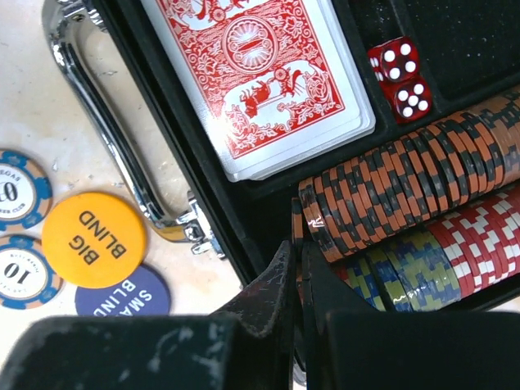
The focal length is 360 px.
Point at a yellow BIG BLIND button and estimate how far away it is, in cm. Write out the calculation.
Position in the image: (93, 231)
Opposite edges: (42, 240), (146, 240)
Size in pixels = 146 - 42 = 104 px
True size ≈ 5.0 cm
Depth = focal length * true size / size in pixels = 360 * 5.0 / 104 = 17.3 cm
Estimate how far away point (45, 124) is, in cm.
16.8
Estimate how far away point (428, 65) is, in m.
0.172
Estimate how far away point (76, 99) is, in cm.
16.1
